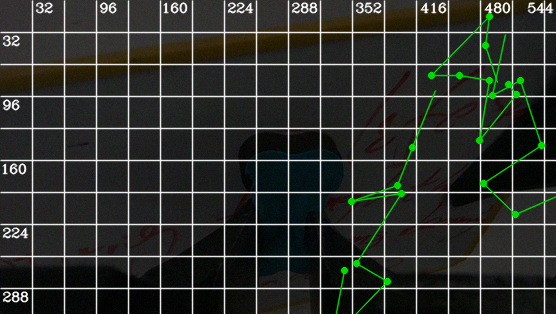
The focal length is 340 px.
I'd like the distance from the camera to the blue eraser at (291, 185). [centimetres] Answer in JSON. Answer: {"estimate_cm": 12.4}
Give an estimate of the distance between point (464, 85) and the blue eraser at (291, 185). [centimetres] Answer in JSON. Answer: {"estimate_cm": 7.9}
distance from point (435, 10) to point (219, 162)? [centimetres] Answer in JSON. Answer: {"estimate_cm": 9.3}
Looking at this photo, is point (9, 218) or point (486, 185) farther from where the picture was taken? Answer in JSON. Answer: {"estimate": "point (486, 185)"}
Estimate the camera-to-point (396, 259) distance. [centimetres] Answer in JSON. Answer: {"estimate_cm": 22.3}
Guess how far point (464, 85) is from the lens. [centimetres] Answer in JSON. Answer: {"estimate_cm": 12.9}
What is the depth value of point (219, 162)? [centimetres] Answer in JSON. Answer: {"estimate_cm": 13.5}
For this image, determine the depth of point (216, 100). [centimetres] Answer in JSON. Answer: {"estimate_cm": 11.5}
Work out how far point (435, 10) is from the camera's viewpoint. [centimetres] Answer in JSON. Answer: {"estimate_cm": 10.7}
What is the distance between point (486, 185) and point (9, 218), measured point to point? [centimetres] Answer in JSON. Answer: {"estimate_cm": 21.5}
